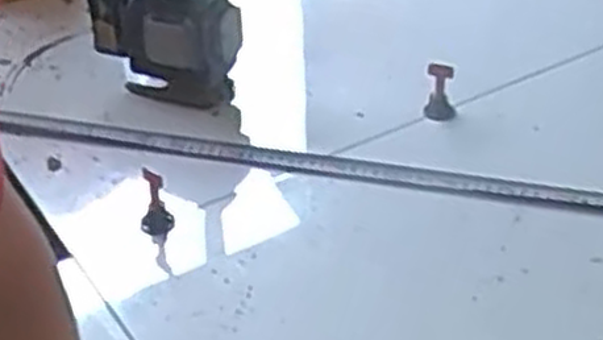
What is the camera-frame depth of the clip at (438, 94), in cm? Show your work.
Edges: (439, 62), (438, 121)
Real size parallel to the image plane ≈ 6.0 cm
Size in the image = sqrt((439 - 438)^2 + (121 - 62)^2) = 59 px
Focal length ≈ 960 px
Distance = focal length * real size / size in the image = 960 * 6.0 / 59 = 97.6 cm
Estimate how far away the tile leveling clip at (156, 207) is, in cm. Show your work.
Edges: (156, 172), (156, 237)
Real size parallel to the image plane ≈ 5.6 cm
Size in the image = 237 - 172 = 65 px
Distance = focal length * real size / size in the image = 960 * 5.6 / 65 = 82.7 cm
